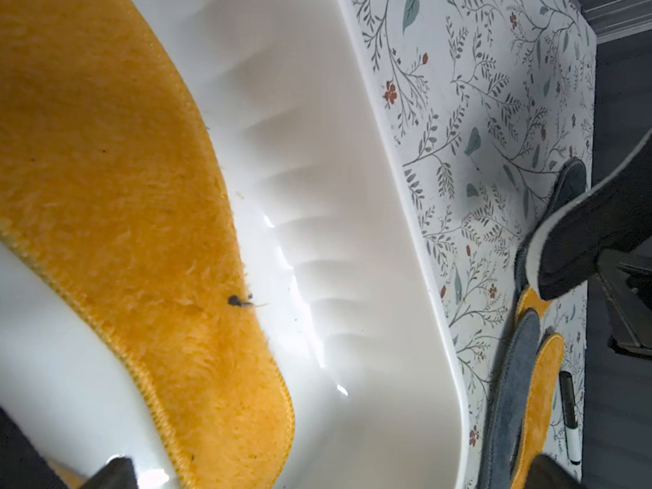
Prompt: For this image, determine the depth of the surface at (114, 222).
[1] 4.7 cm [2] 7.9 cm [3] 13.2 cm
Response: 3

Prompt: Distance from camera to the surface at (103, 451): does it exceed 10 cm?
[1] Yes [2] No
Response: 1

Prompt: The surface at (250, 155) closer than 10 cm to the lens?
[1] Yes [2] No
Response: 2

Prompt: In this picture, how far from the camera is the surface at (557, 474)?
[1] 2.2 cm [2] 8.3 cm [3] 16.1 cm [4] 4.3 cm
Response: 2

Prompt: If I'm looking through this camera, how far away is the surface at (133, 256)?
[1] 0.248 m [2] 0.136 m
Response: 2

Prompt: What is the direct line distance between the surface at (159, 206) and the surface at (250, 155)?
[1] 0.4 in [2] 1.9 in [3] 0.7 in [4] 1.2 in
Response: 2

